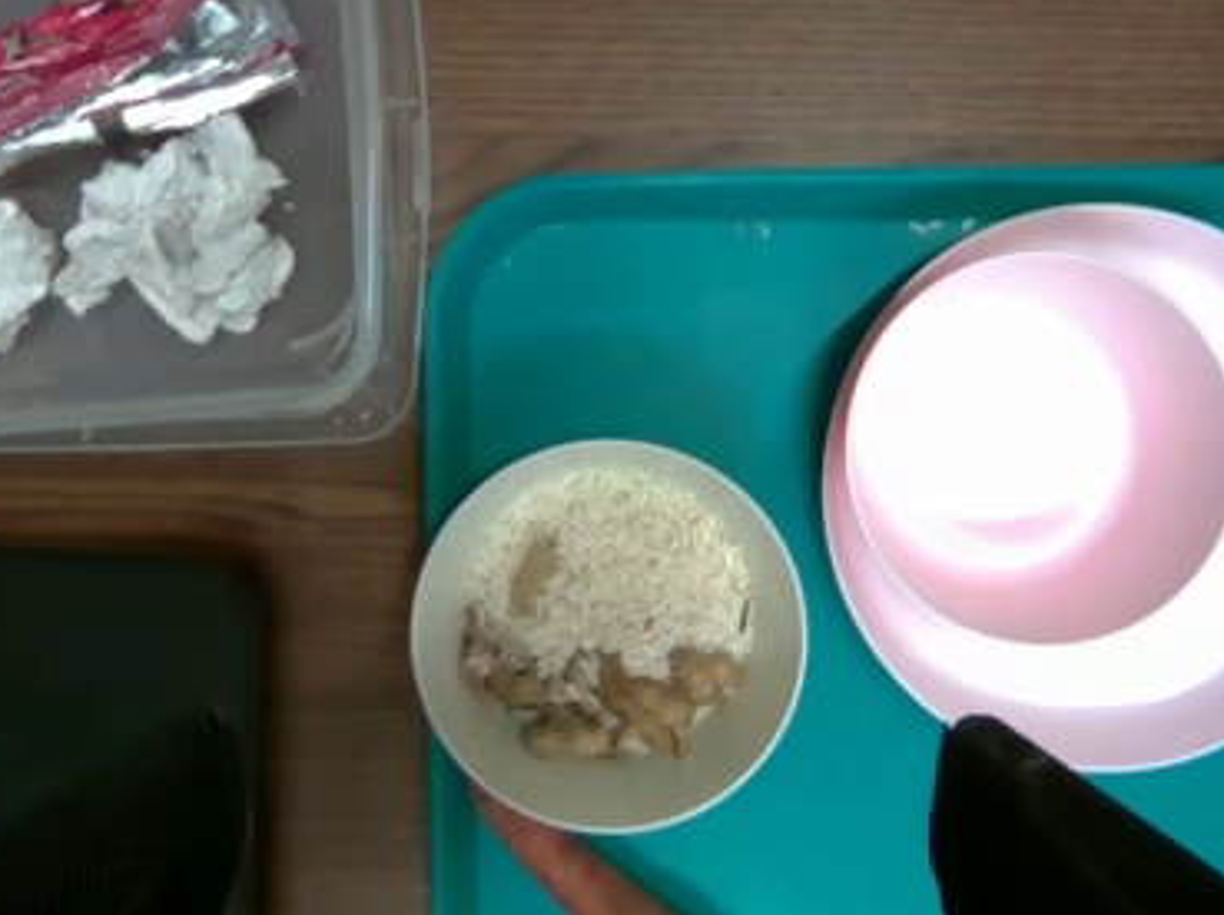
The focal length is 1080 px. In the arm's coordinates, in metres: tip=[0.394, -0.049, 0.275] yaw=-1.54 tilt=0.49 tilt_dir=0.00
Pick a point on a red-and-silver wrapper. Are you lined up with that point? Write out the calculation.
Red-and-silver wrapper: pixel (160, 48)
Where the gripper would land: (577, 503)
Offset right in the picture ≈ -0.132 m
Offset up in the picture ≈ 0.143 m
Picture right, in the arm's axes = (cos(yaw), sin(yaw)) = (cos(-1.54), sin(-1.54)) = (0.031, -1.000)
Picture up, in the arm's axes = (-sin(yaw), cos(yaw)) = (1.000, 0.031)
Move = offset right × picture right + offset up × picture up = -0.132 × (0.031, -1.000) + 0.143 × (1.000, 0.031) = (0.139, 0.136) m
Goal = tip + move = (0.394, -0.049) + (0.139, 0.136) = (0.533, 0.087) m
Length of the move = √(0.139² + 0.136²) = 0.194 m
Lined up (within 0.02 m)? 0.194 ≥ 0.02, so no
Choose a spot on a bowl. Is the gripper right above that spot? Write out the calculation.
Bowl: pixel (585, 793)
Where the gripper would land: (577, 503)
Offset right in the picture ≈ 0.002 m
Offset up in the picture ≈ -0.090 m
Picture right, in the arm's axes = (cos(yaw), sin(yaw)) = (cos(-1.54), sin(-1.54)) = (0.031, -1.000)
Picture up, in the arm's axes = (-sin(yaw), cos(yaw)) = (1.000, 0.031)
Move = offset right × picture right + offset up × picture up = 0.002 × (0.031, -1.000) + (-0.090) × (1.000, 0.031) = (-0.090, -0.005) m
Goal = tip + move = (0.394, -0.049) + (-0.090, -0.005) = (0.304, -0.054) m
Length of the move = √((-0.090)² + (-0.005)²) = 0.090 m
Lined up (within 0.02 m)? 0.090 ≥ 0.02, so no
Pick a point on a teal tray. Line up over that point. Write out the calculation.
Teal tray: pixel (651, 303)
Where the gripper would land: (577, 503)
Offset right in the picture ≈ 0.025 m
Offset up in the picture ≈ 0.068 m
Picture right, in the arm's axes = (cos(yaw), sin(yaw)) = (cos(-1.54), sin(-1.54)) = (0.031, -1.000)
Picture up, in the arm's axes = (-sin(yaw), cos(yaw)) = (1.000, 0.031)
Move = offset right × picture right + offset up × picture up = 0.025 × (0.031, -1.000) + 0.068 × (1.000, 0.031) = (0.069, -0.023) m
Goal = tip + move = (0.394, -0.049) + (0.069, -0.023) = (0.463, -0.072) m
Length of the move = √(0.069² + (-0.023)²) = 0.073 m
Lined up before the move (within 0.02 m)? 0.073 ≥ 0.02, so no
